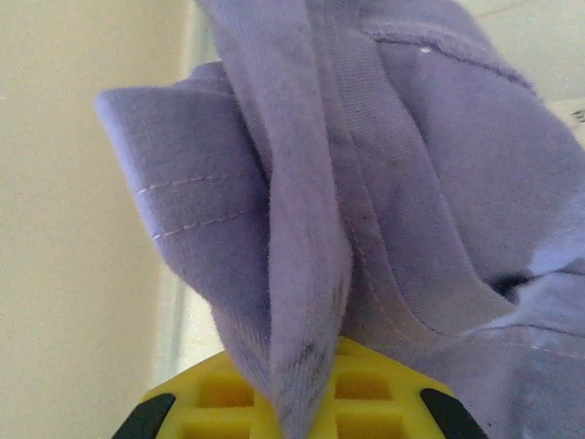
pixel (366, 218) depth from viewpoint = 3.4in
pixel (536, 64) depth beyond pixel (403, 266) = 1.8in
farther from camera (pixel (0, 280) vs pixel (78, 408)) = Pixel (78, 408)
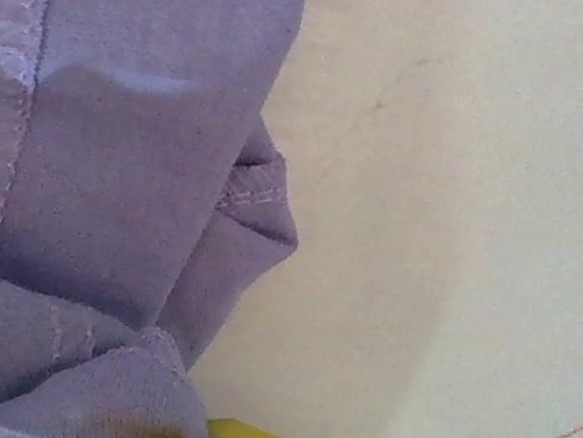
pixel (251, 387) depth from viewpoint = 5.1in
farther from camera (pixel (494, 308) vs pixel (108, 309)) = Pixel (494, 308)
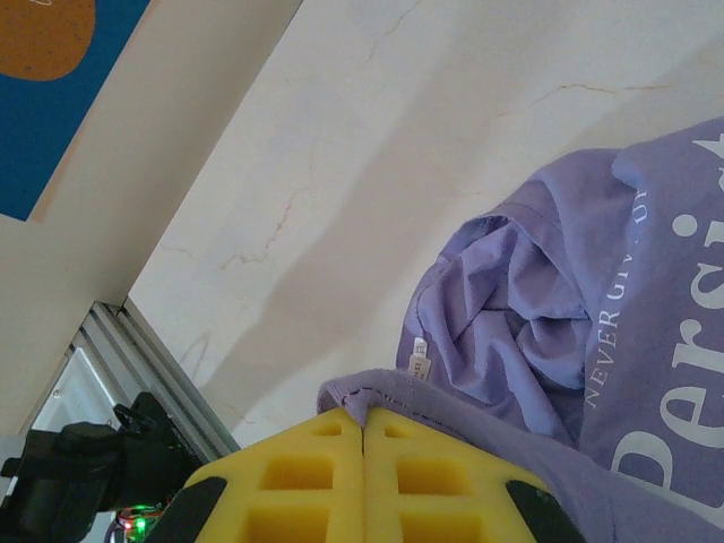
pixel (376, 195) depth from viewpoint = 16.4in
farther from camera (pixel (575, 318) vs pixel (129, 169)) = Pixel (129, 169)
